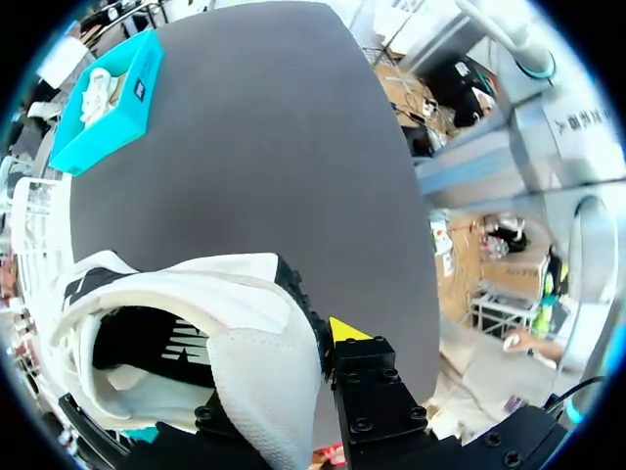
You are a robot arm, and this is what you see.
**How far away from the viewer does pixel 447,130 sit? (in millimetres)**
1452 millimetres.

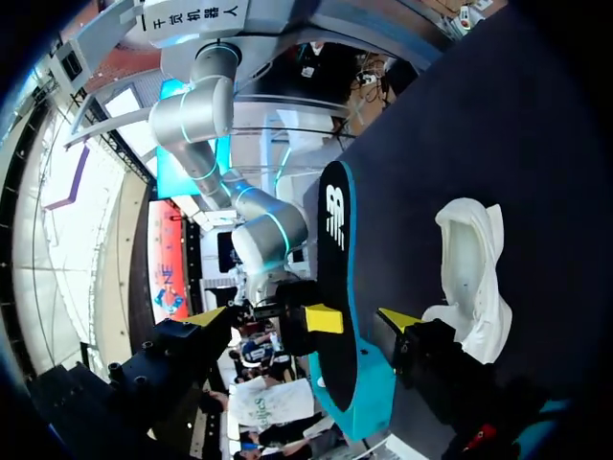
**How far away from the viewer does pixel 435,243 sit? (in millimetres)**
344 millimetres.

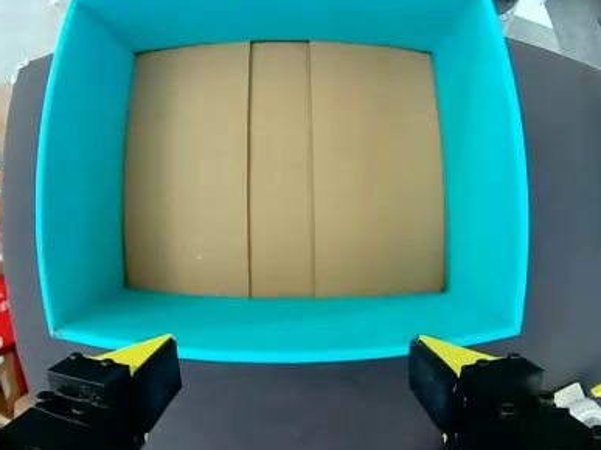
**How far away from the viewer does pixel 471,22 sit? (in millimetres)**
227 millimetres.

